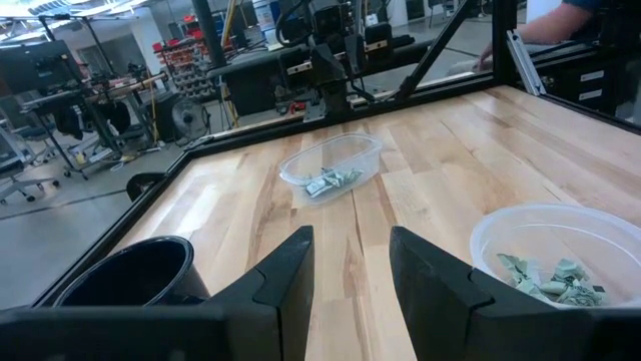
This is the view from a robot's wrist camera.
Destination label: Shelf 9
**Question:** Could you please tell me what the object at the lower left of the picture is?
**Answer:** A black round container

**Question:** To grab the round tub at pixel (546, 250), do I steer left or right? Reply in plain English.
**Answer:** Pretty sure it's right.

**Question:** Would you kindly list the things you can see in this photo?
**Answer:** There are two clear plastic tubs holding crumpled green and white pieces, a black container, a wooden tabletop, dark gripper fingers, a fan, a chair and part of a person's arm.

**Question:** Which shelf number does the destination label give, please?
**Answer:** Shelf 9

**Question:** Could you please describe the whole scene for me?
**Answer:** A dark two-fingered gripper is held over a light wooden work surface with a black frame around it. Clear plastic tubs with crumpled green and white pieces sit on the surface, and a black container is at the lower left. Behind it is a busy workshop with equipment, a fan and shelving, and someone's arm is visible at the upper right.

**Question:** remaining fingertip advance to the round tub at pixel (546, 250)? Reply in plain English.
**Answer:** 0.138 meters or so.

